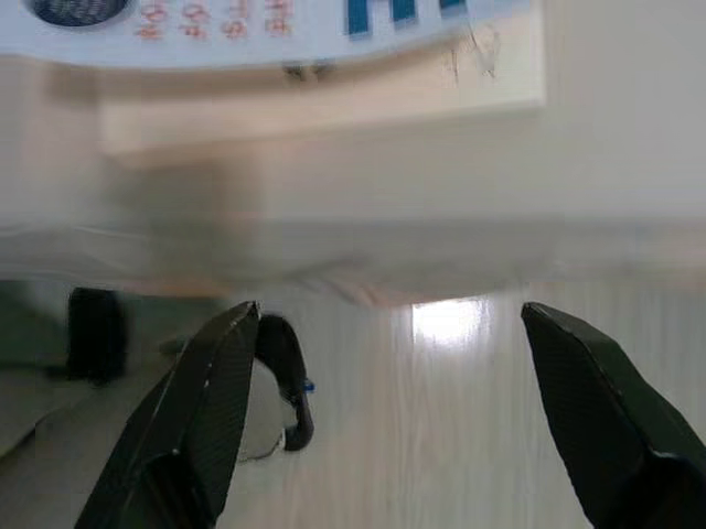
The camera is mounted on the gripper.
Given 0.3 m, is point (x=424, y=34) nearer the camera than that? yes
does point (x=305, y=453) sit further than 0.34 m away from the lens yes
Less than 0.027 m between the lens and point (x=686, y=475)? no
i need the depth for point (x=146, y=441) 0.067 m
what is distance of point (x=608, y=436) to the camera 0.075 m
